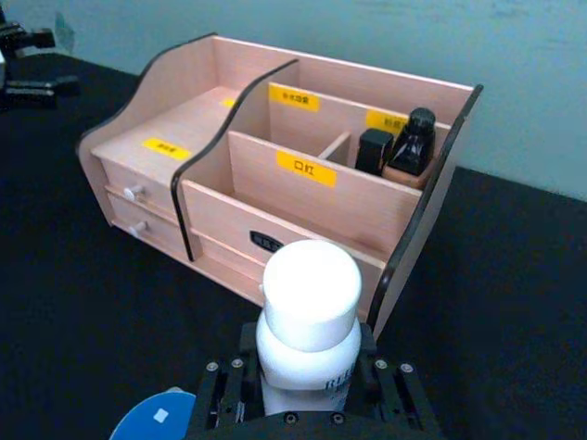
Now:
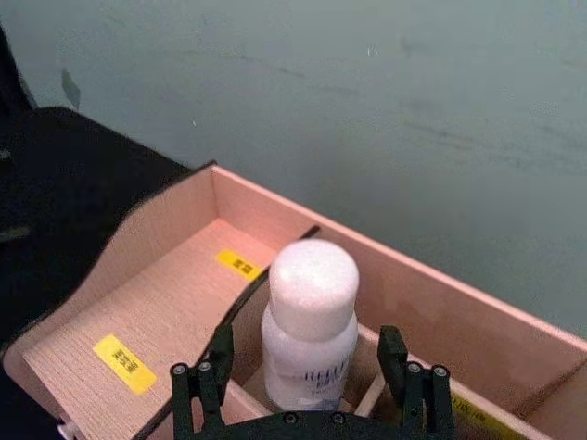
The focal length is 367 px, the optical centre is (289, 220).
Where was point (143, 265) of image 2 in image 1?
[167, 107]
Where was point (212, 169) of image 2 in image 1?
[213, 37]
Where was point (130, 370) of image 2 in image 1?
[171, 151]
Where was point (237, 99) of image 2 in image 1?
[223, 9]
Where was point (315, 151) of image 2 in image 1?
[289, 43]
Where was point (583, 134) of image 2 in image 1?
out of view
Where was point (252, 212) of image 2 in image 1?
[246, 67]
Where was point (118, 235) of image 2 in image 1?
[151, 72]
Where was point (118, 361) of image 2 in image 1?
[162, 148]
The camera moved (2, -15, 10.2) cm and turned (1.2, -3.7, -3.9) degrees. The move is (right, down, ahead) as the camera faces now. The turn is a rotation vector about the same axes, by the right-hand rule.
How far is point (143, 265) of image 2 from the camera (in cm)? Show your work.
Same point in image 1: (167, 107)
Lens distortion: small
With the camera's turn undone = (167, 107) rotated by (-1.2, 3.7, 3.9) degrees = (201, 110)
Parallax in y = 110 - 265 = -155 px
Pixels from centre = 110 - 220 = -110 px
Depth = (focal length * move down - pixels from centre * move ahead) / parallax = (367 * (-15) - (-110) * 10.2) / (-155) = (-5505 - (-1122)) / (-155) = -4383 / (-155) = 28.3 cm
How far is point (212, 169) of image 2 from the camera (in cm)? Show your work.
Same point in image 1: (213, 37)
Lens distortion: small
With the camera's turn undone = (213, 37) rotated by (-1.2, 3.7, 3.9) degrees = (250, 44)
Parallax in y = 44 - 169 = -125 px
Pixels from centre = 44 - 220 = -176 px
Depth = (focal length * move down - pixels from centre * move ahead) / parallax = (367 * (-15) - (-176) * 10.2) / (-125) = (-5505 - (-1795.2)) / (-125) = -3709.8 / (-125) = 29.7 cm
